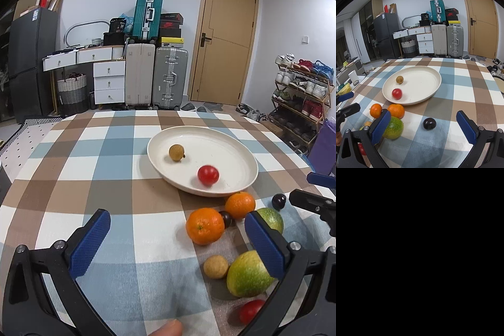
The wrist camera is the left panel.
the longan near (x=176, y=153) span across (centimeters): 3.0
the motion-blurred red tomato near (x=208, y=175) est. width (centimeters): 3.2
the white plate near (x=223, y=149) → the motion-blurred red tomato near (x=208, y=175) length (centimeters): 13.5
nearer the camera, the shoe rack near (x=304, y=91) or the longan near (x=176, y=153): longan
